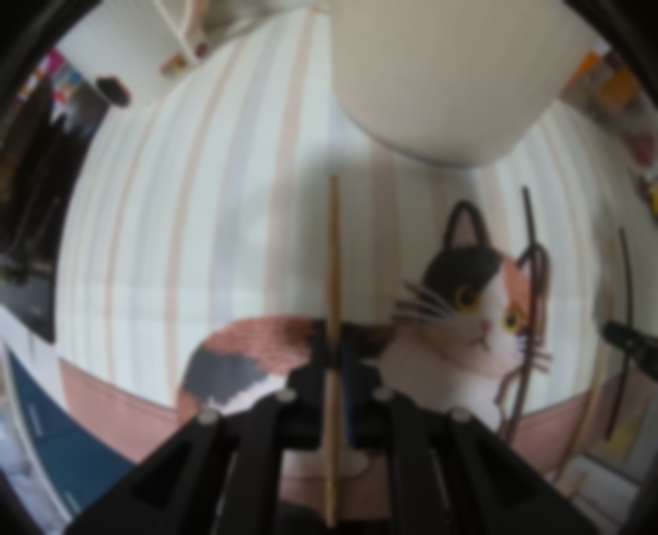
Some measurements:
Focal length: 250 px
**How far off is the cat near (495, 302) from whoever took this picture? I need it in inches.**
About 5 inches

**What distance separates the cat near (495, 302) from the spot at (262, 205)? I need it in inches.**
About 6 inches

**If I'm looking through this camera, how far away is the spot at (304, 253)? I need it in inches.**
About 6 inches

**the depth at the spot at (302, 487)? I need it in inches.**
About 5 inches

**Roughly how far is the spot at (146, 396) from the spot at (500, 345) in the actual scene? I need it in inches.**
About 10 inches

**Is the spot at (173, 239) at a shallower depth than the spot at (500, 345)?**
Nope

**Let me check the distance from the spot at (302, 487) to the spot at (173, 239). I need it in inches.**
About 8 inches

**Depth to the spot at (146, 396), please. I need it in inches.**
About 6 inches

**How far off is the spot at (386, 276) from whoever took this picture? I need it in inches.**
About 6 inches

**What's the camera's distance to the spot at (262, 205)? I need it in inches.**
About 6 inches

